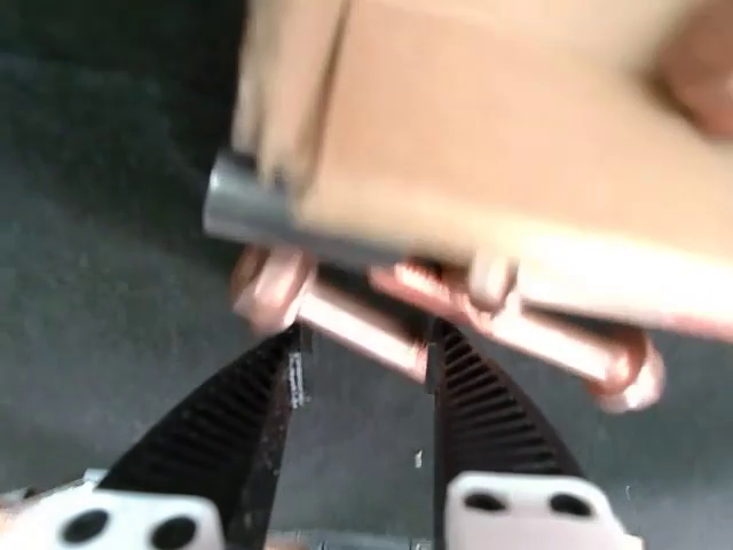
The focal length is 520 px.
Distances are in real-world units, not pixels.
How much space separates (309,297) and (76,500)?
0.198 feet

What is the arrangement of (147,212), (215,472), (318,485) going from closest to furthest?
(215,472) → (147,212) → (318,485)

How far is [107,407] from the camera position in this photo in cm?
19.3

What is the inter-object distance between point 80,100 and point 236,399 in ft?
0.206

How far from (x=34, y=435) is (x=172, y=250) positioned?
14.8cm

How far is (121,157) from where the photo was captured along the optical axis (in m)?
0.104

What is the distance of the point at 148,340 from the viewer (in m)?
0.155

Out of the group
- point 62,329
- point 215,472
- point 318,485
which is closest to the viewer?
point 215,472

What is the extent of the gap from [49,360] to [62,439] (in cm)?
6.3

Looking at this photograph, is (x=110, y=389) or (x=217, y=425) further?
(x=110, y=389)

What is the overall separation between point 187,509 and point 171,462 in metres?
0.013

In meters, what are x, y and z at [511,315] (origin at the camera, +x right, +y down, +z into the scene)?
(0.034, 0.011, 0.112)

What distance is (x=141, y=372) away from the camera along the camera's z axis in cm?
17.0

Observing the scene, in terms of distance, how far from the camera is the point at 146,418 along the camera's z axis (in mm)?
195

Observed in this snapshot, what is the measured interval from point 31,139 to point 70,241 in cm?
3.0

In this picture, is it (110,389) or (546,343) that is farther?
(110,389)

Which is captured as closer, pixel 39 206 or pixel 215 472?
pixel 215 472

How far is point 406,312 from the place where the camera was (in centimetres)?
12.9

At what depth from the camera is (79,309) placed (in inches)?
5.84

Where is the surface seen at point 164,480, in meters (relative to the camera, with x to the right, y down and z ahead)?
(-0.029, 0.033, 0.081)

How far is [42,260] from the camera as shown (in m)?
0.135

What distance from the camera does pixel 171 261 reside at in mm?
127

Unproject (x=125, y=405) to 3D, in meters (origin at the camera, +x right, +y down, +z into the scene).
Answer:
(-0.083, 0.050, 0.189)
